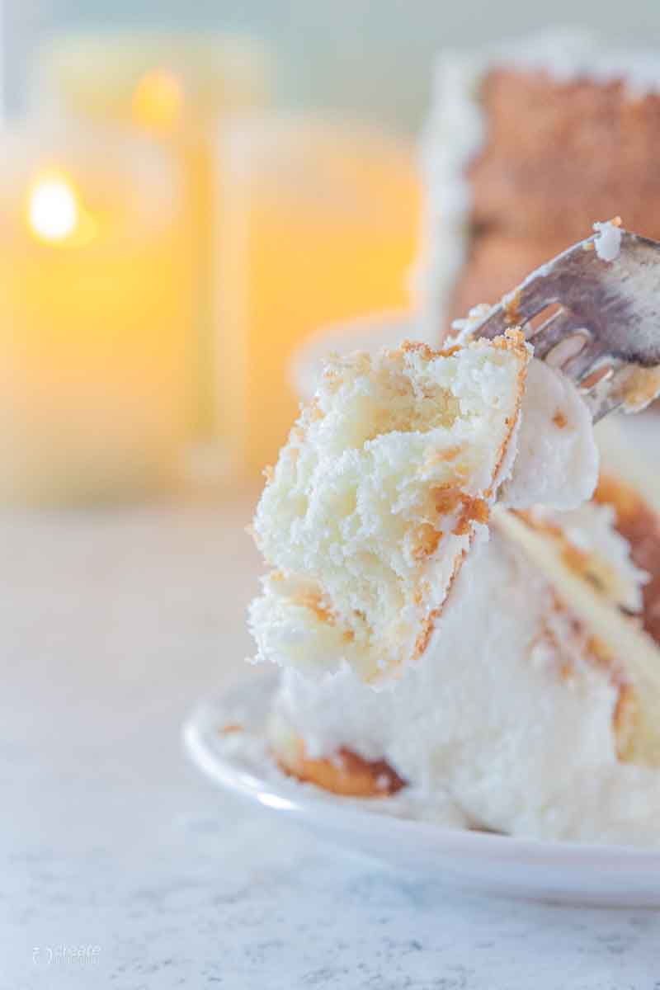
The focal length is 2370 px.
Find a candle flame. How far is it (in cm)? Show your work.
Pixel: (58, 212)
Edges: (35, 179), (80, 243)
Apparent span = √((80 - 35)² + (243 - 179)²) = 78 px
Real span ≈ 2.2 cm
Depth = focal length × real span / apparent span = 2370 × 2.2 / 78 = 66.8 cm
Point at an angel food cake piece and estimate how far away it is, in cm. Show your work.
Pixel: (384, 503)
Edges: (295, 667), (470, 342)
Apparent span = √((470 - 295)² + (667 - 342)²) = 369 px
Real span ≈ 5.6 cm
Depth = focal length × real span / apparent span = 2370 × 5.6 / 369 = 36.0 cm
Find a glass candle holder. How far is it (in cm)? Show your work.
Pixel: (168, 114)
Edges: (139, 34), (209, 440)
Apparent span = √((209 - 139)² + (440 - 34)²) = 412 px
Real span ≈ 12.7 cm
Depth = focal length × real span / apparent span = 2370 × 12.7 / 412 = 73.1 cm
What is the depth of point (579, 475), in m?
0.37
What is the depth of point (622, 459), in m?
0.45
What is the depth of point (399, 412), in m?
0.36
